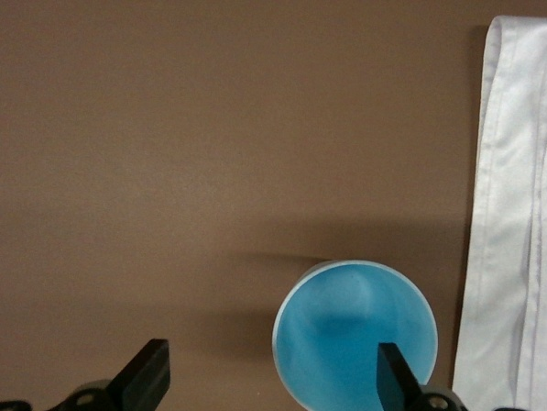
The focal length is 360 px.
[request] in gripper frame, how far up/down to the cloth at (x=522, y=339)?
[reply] You'd move 1.0 in down.
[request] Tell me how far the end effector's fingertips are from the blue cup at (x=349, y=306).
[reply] I'd put it at 3.6 in.
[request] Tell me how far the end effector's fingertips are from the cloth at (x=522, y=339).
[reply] I'd put it at 7.3 in.
